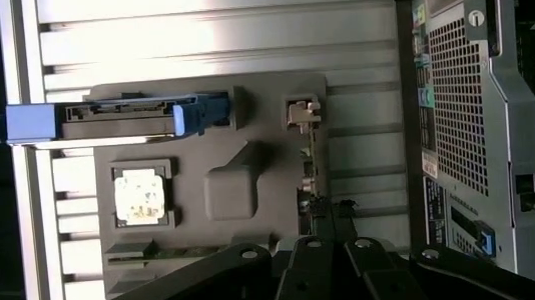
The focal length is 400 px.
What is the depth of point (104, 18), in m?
0.37
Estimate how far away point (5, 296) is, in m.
1.20
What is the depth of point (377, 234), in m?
0.37
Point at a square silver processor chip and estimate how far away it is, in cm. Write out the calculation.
Pixel: (139, 188)
Edge pixels: (139, 169), (139, 224)
Size in pixels = 224 - 169 = 55 px
True size ~ 5.0 cm
Depth = focal length * true size / size in pixels = 400 * 5.0 / 55 = 36.4 cm
